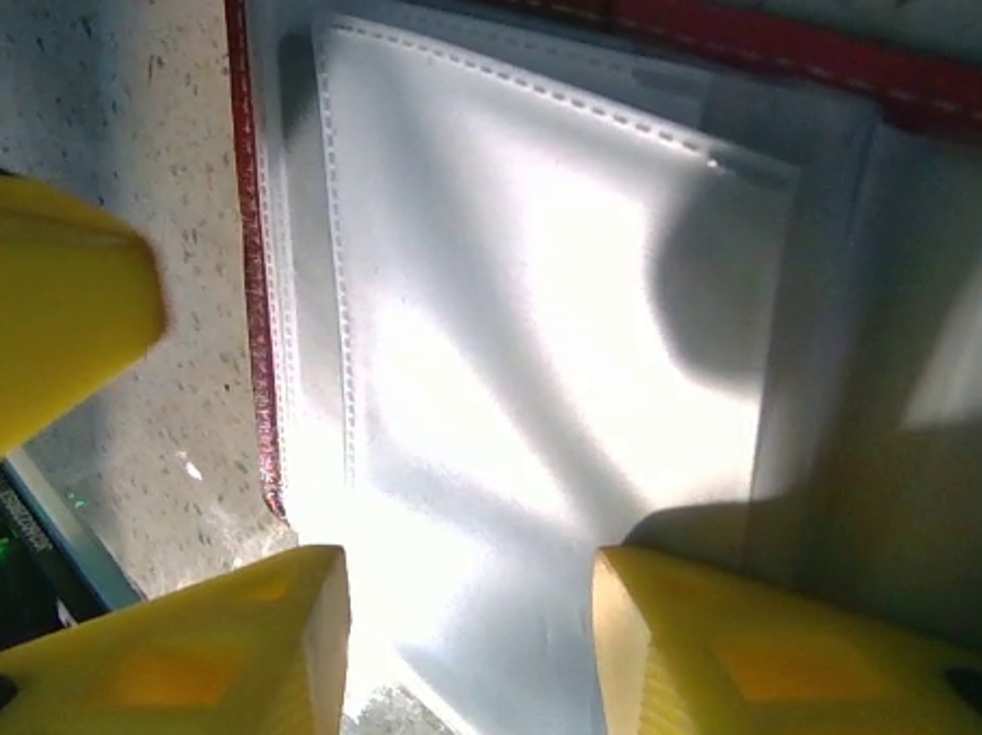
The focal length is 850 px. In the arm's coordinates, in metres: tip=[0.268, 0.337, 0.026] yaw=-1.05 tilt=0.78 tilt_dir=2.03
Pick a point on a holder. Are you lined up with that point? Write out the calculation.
Holder: pixel (522, 308)
Going straight down, the gripper lands at: (534, 541)
Error right in the image ≈ -0.002 m
Error up in the image ≈ 0.031 m
Image right, in the arm's axes = (cos(yaw), sin(yaw)) = (cos(-1.05), sin(-1.05)) = (0.498, -0.867)
Image up, in the arm's axes = (-sin(yaw), cos(yaw)) = (0.867, 0.498)
Move = error right × image right + error up × image up = -0.002 × (0.498, -0.867) + 0.031 × (0.867, 0.498) = (0.026, 0.017) m
Target = tip + move = (0.268, 0.337) + (0.026, 0.017) = (0.294, 0.354) m
Distance to move = √(0.026² + 0.017²) = 0.031 m
Lined up (within 0.02 m)? 0.031 ≥ 0.02, so no
